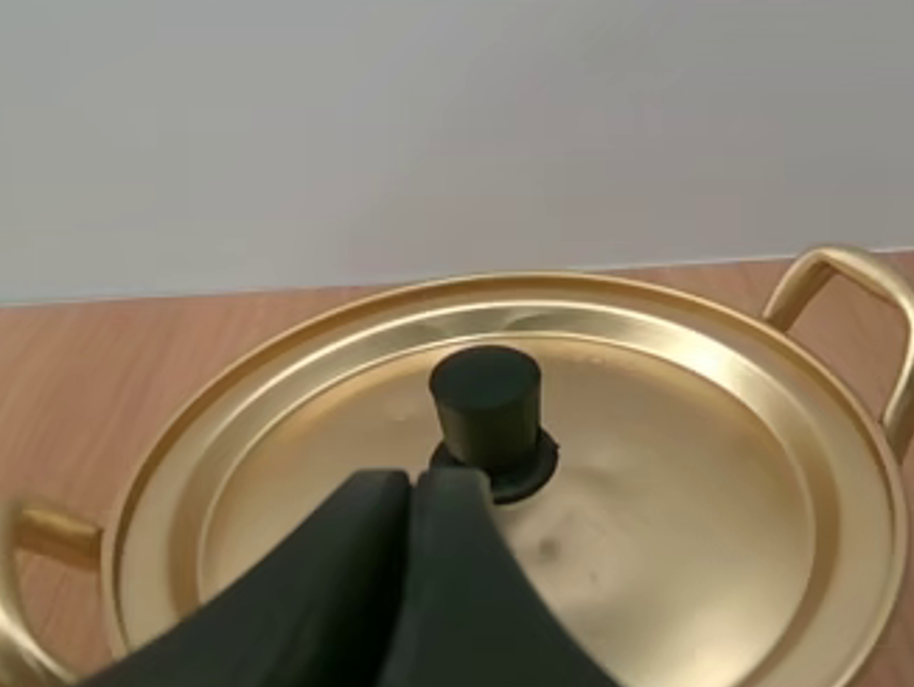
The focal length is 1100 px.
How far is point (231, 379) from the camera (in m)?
0.274
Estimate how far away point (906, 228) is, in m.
0.447
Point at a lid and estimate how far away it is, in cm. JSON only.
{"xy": [713, 528], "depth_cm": 22.5}
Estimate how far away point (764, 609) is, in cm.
20.7
